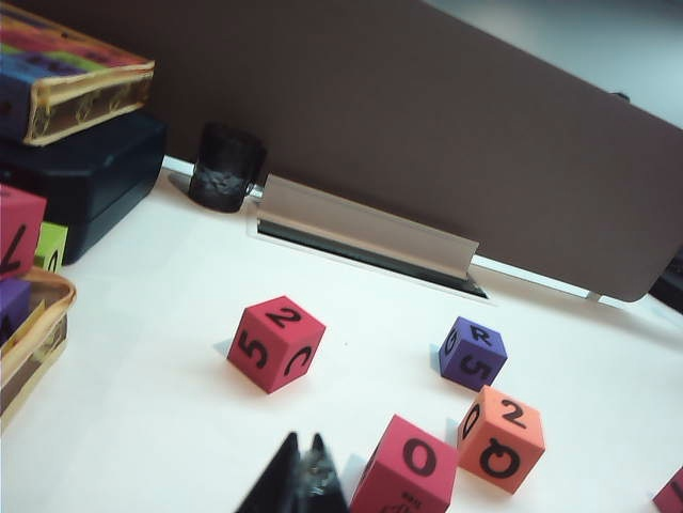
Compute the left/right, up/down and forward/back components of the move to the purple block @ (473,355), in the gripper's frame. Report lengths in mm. 130 millimeters to the right, then 246 millimeters down, then 319 millimeters forward.
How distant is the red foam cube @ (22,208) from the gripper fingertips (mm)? 290 millimeters.
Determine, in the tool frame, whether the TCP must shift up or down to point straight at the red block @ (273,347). Down.
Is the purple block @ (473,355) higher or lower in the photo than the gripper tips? Higher.
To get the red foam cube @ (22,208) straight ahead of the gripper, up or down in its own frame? Down.
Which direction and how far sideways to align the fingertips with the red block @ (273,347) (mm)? 52 millimeters to the left.
